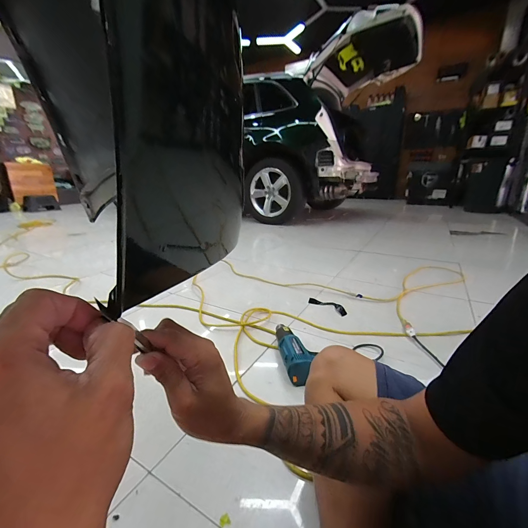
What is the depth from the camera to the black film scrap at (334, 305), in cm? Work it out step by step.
Opposite edges: (309, 298), (347, 313)
Real size across the line of sight ≈ 17.4 cm
Apparent size = sqrt((347 - 309)^2 + (313 - 298)^2) = 41 px
Focal length ≈ 270 px
Depth = focal length * real size / apparent size = 270 * 17.4 / 41 = 114.6 cm
